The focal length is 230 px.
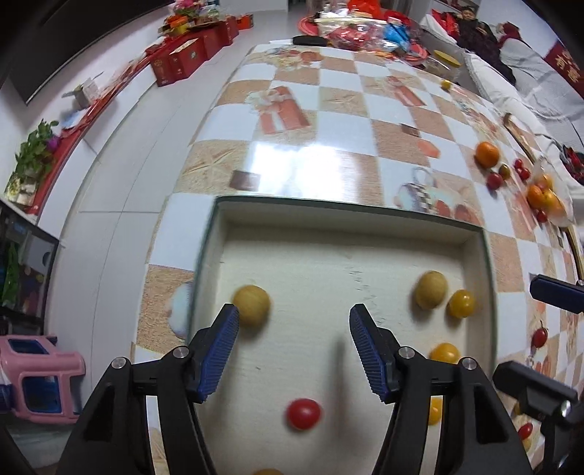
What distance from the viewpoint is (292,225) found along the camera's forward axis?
159mm

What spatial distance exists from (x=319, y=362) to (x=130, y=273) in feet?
2.930

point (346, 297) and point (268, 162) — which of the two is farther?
point (268, 162)

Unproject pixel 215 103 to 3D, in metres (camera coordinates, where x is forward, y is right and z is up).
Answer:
(0.224, -0.097, 0.179)

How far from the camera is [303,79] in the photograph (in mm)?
250

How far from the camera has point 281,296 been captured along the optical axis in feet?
0.485

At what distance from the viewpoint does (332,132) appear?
210mm

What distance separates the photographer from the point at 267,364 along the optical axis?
13.2 centimetres

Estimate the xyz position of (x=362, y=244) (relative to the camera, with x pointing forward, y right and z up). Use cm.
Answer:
(16.1, 5.1, 0.4)

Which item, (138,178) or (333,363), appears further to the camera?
(138,178)

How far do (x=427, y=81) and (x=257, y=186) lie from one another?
16.01 inches

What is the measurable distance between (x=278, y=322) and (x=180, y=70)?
6.400 feet

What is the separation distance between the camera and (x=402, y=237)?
16.2cm

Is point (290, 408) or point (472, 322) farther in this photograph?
point (472, 322)

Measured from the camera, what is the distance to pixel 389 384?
6.2cm

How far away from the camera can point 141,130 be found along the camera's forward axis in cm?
101.3

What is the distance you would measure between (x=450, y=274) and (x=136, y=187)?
1182 mm
